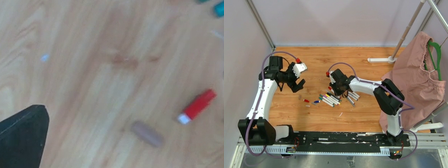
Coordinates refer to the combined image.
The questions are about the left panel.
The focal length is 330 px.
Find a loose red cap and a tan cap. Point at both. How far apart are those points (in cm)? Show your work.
Loose red cap: at (197, 106), depth: about 30.1 cm
Tan cap: at (147, 134), depth: about 31.6 cm
Gap in the image plane: about 5.4 cm
Depth gap = 31.6 - 30.1 = 1.5 cm
Straight-line distance = sqrt(gap in the image plane^2 + depth gap^2) = sqrt(5.4^2 + 1.5^2) = 5.6 cm
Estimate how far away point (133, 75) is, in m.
0.322
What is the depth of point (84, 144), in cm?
33.2
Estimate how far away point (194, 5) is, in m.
0.310
